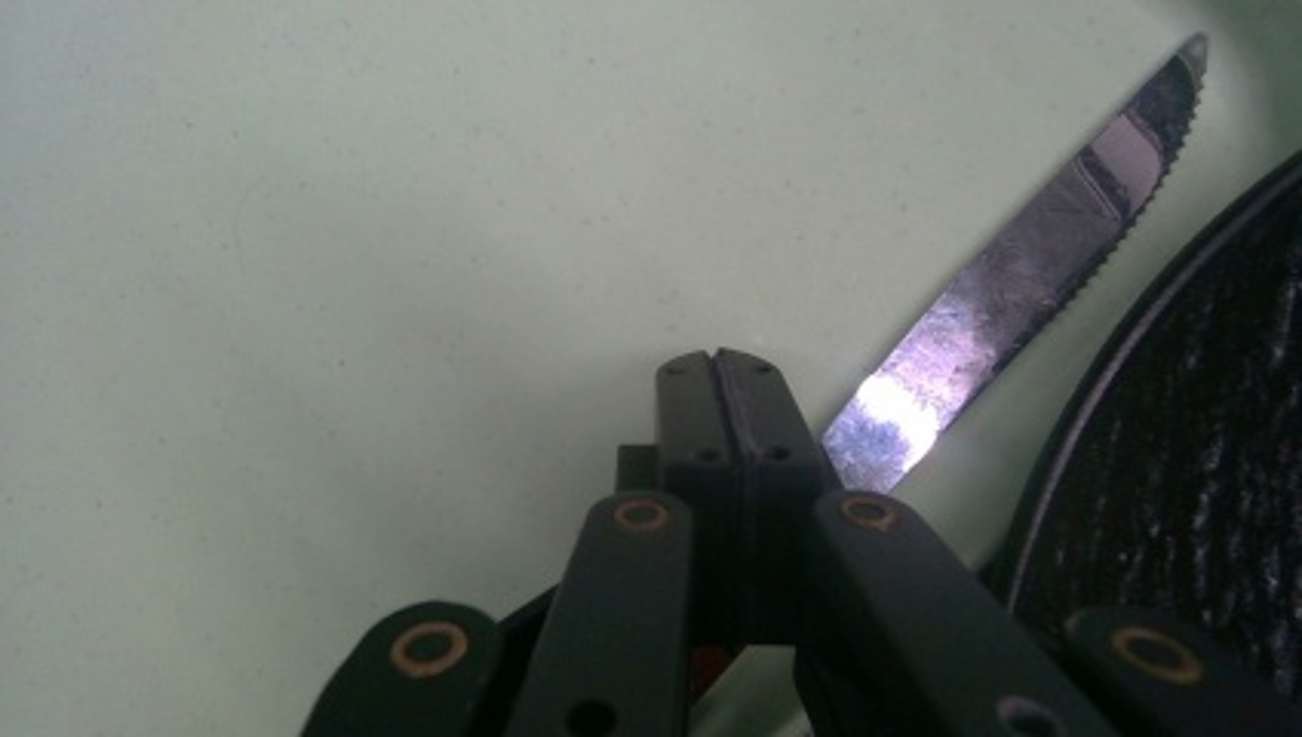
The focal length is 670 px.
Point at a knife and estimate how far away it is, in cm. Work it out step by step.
Location: (1011, 290)
Endpoints: (999, 238), (1066, 301)
Size in the image = sqrt((1066 - 999)^2 + (301 - 238)^2) = 92 px
Physical size: about 1.5 cm
Distance = focal length * physical size / size in the image = 670 * 1.5 / 92 = 10.9 cm
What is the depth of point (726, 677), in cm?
9.1
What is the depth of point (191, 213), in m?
0.128
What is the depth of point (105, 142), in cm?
13.1
